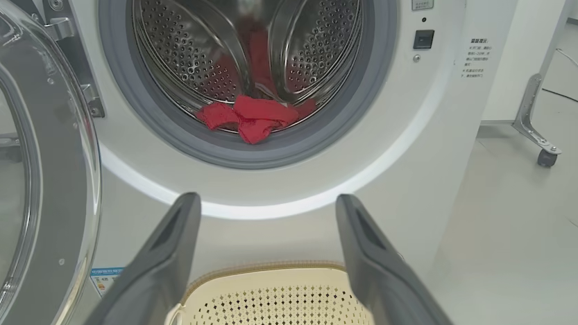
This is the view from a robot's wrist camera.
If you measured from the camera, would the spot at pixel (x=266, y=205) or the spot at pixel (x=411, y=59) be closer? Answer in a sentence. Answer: That's the spot at pixel (x=411, y=59).
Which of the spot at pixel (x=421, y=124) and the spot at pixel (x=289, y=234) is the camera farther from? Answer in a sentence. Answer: I'd go with the spot at pixel (x=289, y=234).
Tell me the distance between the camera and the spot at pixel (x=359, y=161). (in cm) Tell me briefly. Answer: 47.2cm.
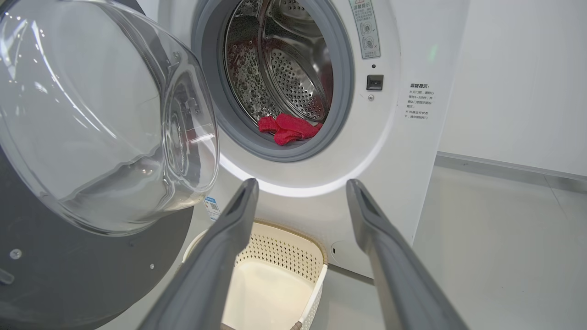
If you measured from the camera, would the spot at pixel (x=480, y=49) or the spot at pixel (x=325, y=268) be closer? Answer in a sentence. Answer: That's the spot at pixel (x=325, y=268).
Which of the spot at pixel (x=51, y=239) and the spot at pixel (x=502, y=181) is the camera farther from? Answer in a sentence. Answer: I'd go with the spot at pixel (x=502, y=181).
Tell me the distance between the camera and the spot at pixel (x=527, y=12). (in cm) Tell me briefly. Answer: 55.7cm.
